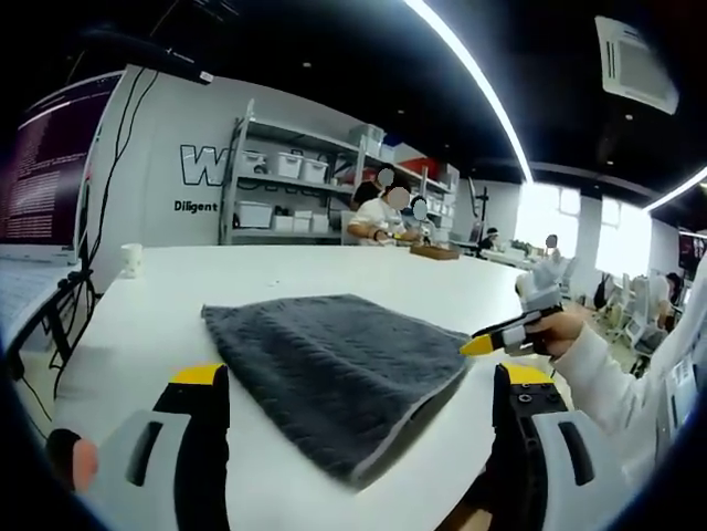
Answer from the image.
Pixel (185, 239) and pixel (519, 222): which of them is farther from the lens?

pixel (519, 222)

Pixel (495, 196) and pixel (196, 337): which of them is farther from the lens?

pixel (495, 196)

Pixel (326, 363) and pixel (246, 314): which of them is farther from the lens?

pixel (246, 314)

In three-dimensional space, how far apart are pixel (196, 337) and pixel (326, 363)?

0.21m

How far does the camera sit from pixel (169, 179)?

1.77m

